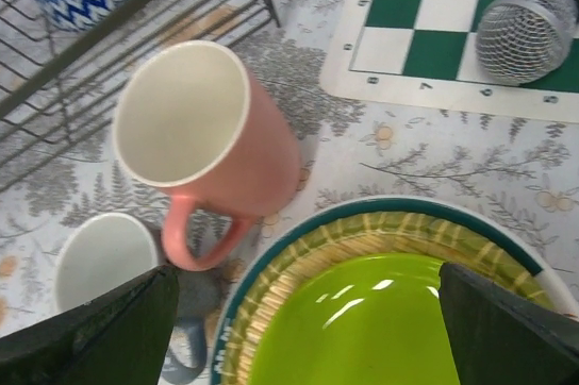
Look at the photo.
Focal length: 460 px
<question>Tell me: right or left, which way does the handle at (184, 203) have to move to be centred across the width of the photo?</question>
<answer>right</answer>
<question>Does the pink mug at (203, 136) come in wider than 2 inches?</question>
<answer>yes</answer>
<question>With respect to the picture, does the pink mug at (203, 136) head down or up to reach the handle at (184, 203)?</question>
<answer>down</answer>
